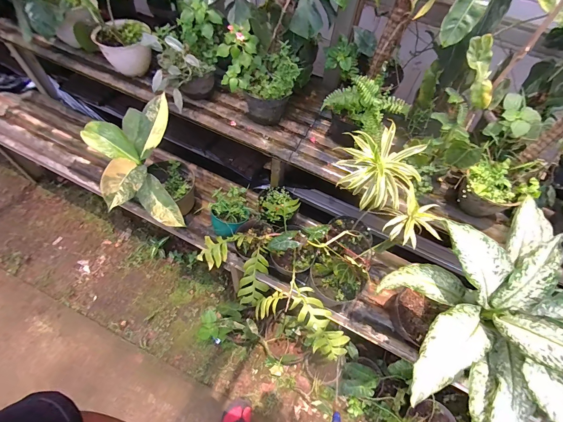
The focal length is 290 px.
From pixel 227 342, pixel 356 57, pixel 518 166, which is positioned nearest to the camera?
pixel 518 166

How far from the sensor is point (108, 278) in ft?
4.93

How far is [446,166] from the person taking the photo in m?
0.87

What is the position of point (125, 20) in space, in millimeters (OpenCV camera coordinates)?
(-647, -788, 1188)

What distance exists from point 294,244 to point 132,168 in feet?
1.94

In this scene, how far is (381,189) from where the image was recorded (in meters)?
0.74

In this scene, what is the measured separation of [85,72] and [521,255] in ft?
6.06

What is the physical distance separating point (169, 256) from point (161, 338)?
40.4cm

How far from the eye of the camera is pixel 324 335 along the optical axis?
37.43 inches

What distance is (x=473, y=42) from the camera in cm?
73.8

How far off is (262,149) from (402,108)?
50.3 centimetres

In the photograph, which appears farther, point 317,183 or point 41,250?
point 41,250

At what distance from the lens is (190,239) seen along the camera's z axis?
3.907 ft

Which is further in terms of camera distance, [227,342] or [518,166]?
[227,342]

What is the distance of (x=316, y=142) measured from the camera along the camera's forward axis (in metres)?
1.13

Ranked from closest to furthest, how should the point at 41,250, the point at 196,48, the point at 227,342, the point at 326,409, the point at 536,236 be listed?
1. the point at 536,236
2. the point at 196,48
3. the point at 326,409
4. the point at 227,342
5. the point at 41,250

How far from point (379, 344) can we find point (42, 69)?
2176 millimetres

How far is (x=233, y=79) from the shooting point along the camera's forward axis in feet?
3.16

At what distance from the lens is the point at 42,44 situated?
1.39 metres

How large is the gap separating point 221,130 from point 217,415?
1.21 meters

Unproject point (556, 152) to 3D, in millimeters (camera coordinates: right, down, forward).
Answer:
(703, -149, 733)

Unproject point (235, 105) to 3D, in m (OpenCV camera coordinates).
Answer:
(-0.196, -0.449, 1.216)

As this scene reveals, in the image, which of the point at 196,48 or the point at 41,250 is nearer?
the point at 196,48
